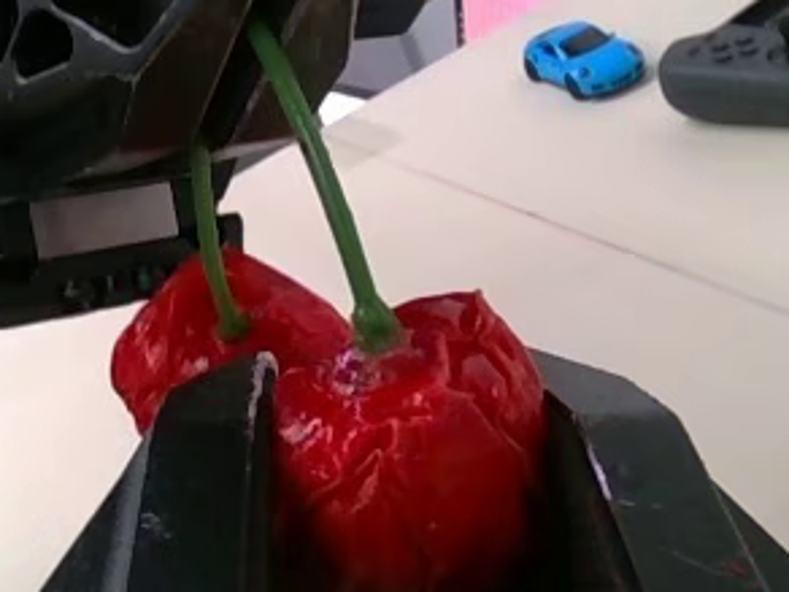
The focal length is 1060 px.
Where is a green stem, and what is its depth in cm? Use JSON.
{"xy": [376, 325], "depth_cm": 8.5}
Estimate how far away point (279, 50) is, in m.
0.085
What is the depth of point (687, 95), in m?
0.545
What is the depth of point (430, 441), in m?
0.075
